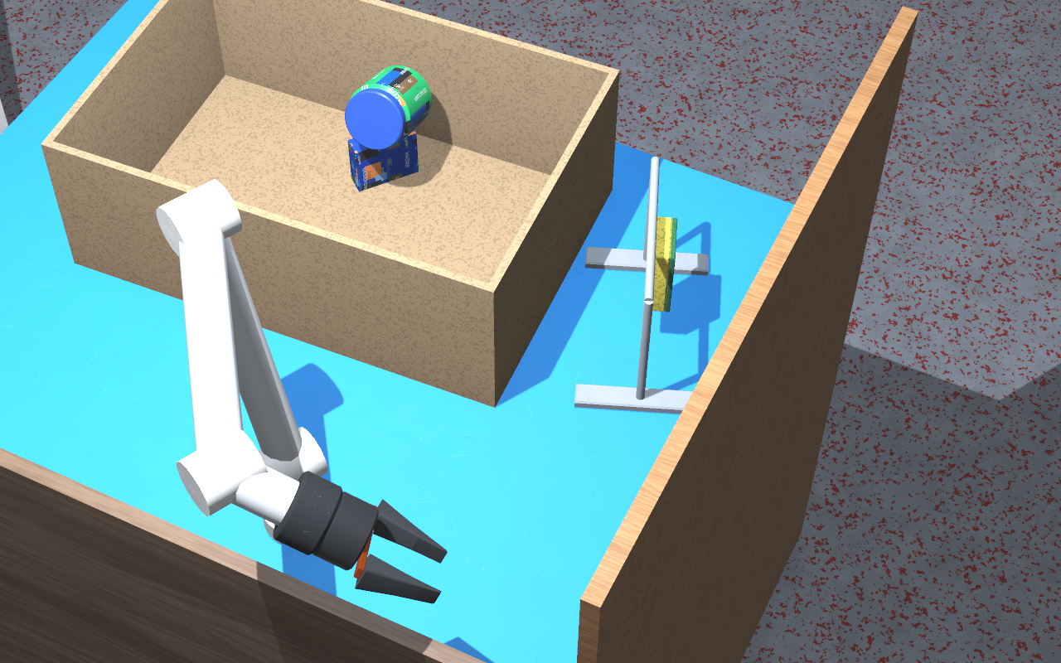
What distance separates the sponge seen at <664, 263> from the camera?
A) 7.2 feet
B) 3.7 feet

A

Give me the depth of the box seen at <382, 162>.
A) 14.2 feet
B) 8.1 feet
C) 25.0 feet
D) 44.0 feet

B

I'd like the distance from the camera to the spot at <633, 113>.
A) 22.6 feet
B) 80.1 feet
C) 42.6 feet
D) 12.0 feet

D

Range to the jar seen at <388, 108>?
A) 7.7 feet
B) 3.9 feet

A

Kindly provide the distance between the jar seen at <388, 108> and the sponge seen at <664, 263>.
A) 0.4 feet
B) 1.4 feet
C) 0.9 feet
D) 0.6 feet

B

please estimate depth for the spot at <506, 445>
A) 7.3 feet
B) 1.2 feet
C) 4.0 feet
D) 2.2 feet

A

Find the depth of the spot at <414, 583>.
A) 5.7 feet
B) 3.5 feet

A

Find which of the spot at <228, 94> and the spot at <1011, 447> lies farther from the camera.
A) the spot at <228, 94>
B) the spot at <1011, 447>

B

